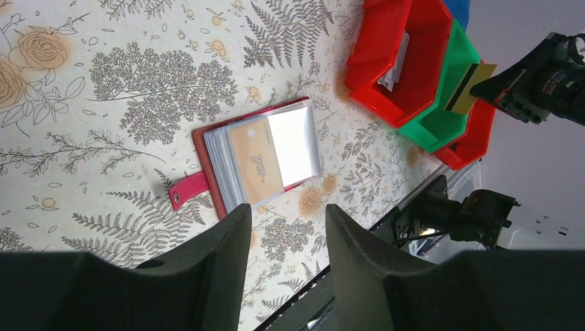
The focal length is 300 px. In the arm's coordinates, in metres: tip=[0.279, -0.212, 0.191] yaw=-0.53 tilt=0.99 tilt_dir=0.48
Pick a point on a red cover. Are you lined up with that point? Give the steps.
Red cover: at (196, 184)
Going straight down, the gripper lands at: (174, 174)
Offset right in the image ≈ 0.020 m
Offset up in the image ≈ -0.011 m
Image right, in the arm's axes = (cos(yaw), sin(yaw)) = (cos(-0.53), sin(-0.53)) = (0.863, -0.506)
Image up, in the arm's axes = (-sin(yaw), cos(yaw)) = (0.506, 0.863)
Move = offset right × image right + offset up × image up = 0.020 × (0.863, -0.506) + (-0.011) × (0.506, 0.863) = (0.012, -0.020) m
Target = tip + move = (0.279, -0.212) + (0.012, -0.020) = (0.291, -0.232) m
Length of the move = √(0.012² + (-0.020)²) = 0.023 m
Lined up (within 0.02 m)? 0.023 ≥ 0.02, so no
